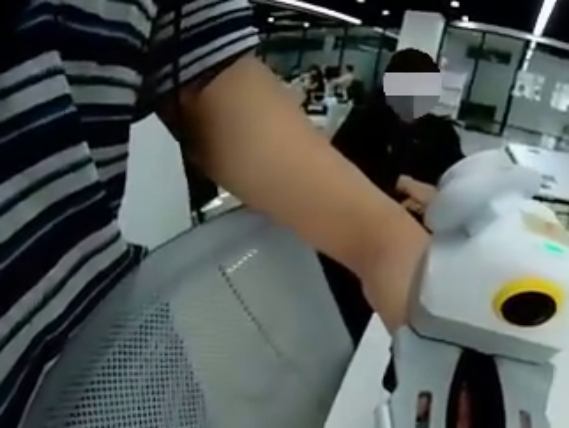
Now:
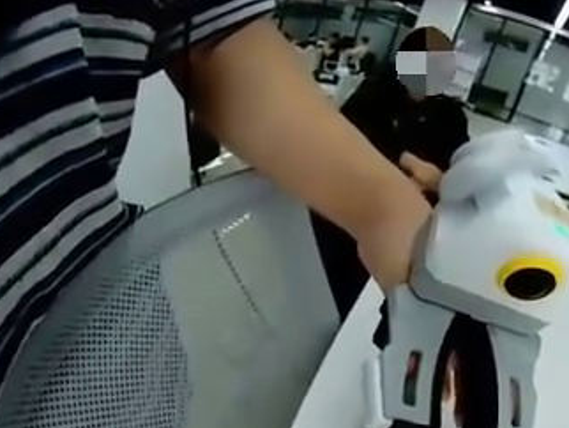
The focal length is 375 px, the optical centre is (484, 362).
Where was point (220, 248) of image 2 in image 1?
[227, 283]
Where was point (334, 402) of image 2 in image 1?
[355, 427]
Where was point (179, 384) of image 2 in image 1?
[198, 421]
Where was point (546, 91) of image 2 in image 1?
[534, 100]
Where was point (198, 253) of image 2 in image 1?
[206, 290]
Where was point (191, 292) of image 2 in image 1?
[203, 329]
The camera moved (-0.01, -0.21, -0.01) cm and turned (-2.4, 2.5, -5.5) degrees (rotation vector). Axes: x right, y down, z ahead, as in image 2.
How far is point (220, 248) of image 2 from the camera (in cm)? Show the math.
In image 1: (227, 283)
Lens distortion: too large to triangulate
Estimated depth ≈ 21.0 cm
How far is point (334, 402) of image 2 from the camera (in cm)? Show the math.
In image 1: (355, 427)
Lens distortion: too large to triangulate
Estimated depth ≈ 29.5 cm
